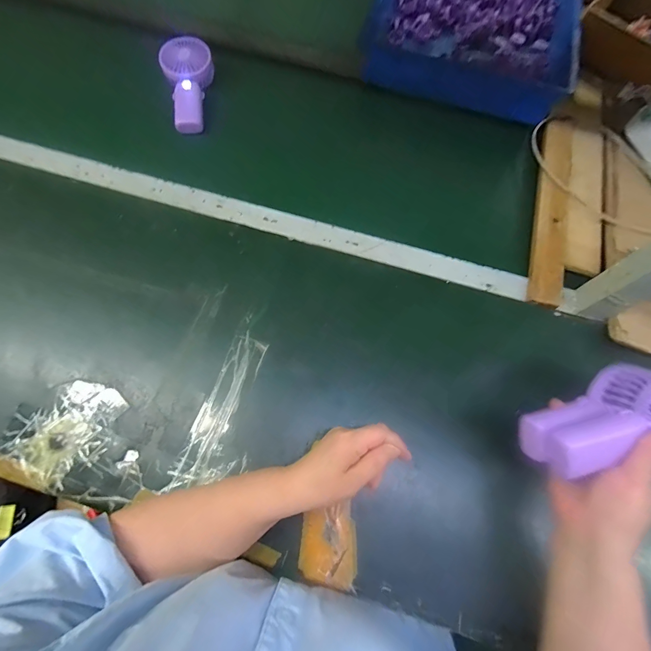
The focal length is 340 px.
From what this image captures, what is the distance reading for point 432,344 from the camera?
46.2cm

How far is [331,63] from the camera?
694 mm

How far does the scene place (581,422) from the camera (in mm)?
319

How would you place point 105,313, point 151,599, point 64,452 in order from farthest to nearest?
1. point 105,313
2. point 64,452
3. point 151,599

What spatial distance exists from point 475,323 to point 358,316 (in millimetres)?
156

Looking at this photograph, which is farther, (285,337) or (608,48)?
(608,48)

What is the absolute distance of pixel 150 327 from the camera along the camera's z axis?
1.504 feet

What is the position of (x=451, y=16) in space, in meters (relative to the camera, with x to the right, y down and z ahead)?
(0.249, -0.609, 0.675)

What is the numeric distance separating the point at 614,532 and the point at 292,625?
0.880 ft

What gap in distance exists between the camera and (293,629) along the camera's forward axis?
0.25 meters

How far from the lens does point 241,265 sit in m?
0.49

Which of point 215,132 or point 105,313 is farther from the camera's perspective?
point 215,132

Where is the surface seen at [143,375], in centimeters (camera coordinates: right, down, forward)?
(-23.0, 6.4, 43.4)

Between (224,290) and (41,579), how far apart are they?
12.97 inches

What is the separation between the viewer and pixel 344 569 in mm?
357

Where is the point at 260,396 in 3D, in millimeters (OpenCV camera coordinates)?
(-81, 89, 428)

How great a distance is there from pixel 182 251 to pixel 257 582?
1.366ft

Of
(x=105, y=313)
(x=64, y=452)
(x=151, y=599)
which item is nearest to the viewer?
(x=151, y=599)

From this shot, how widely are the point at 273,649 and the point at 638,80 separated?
0.98 metres

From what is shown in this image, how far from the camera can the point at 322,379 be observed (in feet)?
1.46

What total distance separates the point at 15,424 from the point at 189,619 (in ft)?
1.08

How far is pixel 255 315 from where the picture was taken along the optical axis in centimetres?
46.0
